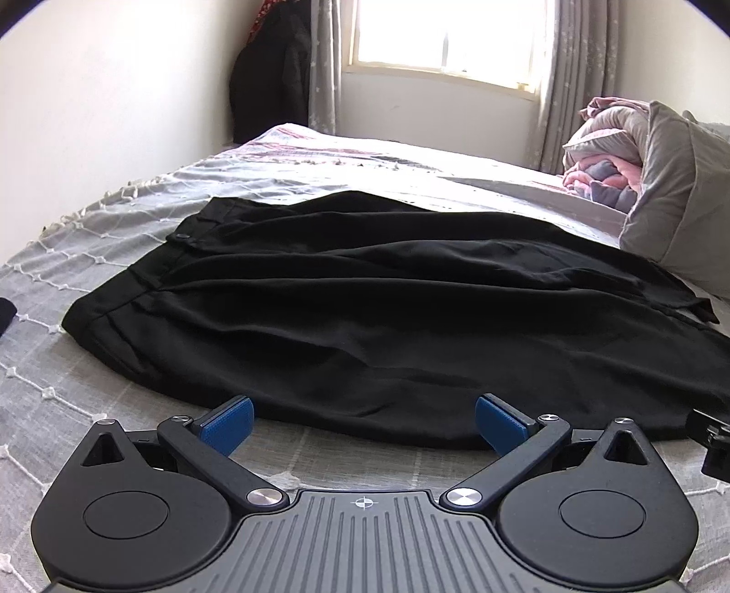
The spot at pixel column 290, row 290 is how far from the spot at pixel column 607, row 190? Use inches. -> Around 37.7 inches.
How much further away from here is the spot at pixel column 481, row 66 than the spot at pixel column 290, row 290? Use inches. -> Around 64.2 inches.
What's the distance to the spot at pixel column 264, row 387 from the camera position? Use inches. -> Around 8.5 inches.
